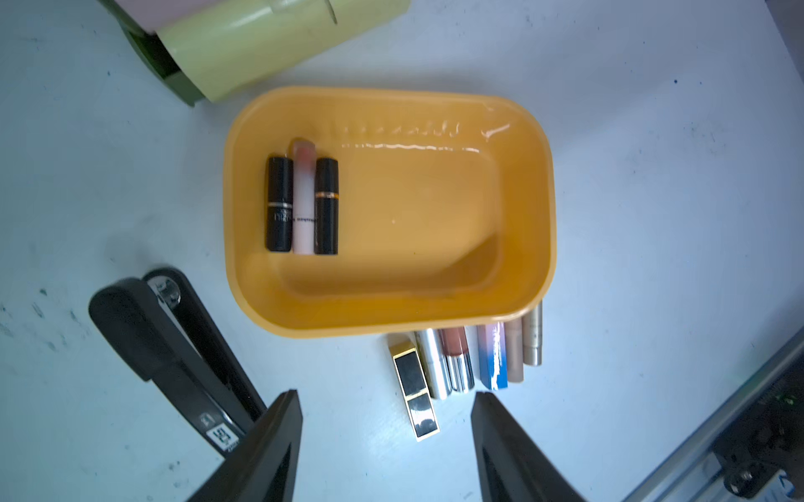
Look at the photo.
Laterally, the orange-yellow storage box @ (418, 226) lies away from the gripper tips by 2.1 centimeters right.
The gripper's remaining advance to be level with the orange-yellow storage box is 18.8 centimeters.
